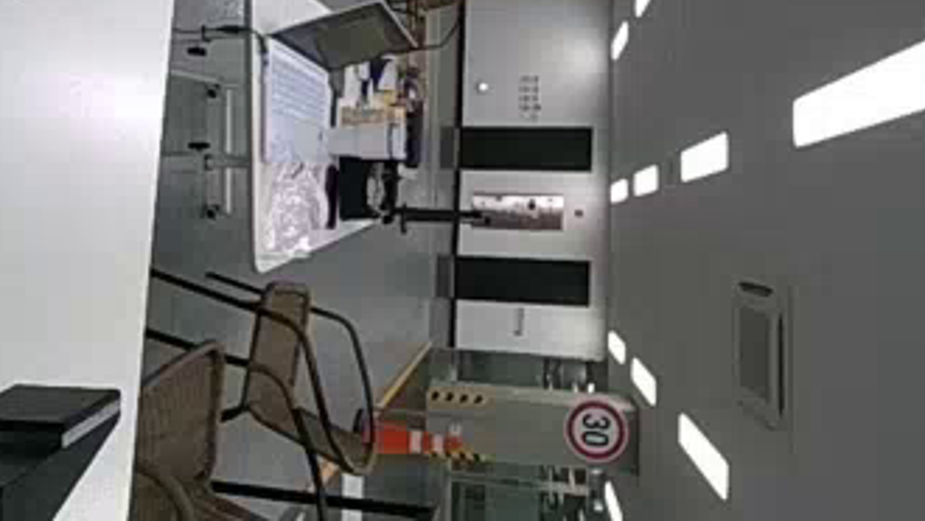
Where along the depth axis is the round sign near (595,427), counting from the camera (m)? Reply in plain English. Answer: That's 4.46m.
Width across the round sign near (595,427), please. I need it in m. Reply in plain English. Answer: About 0.45m, judging by the image.
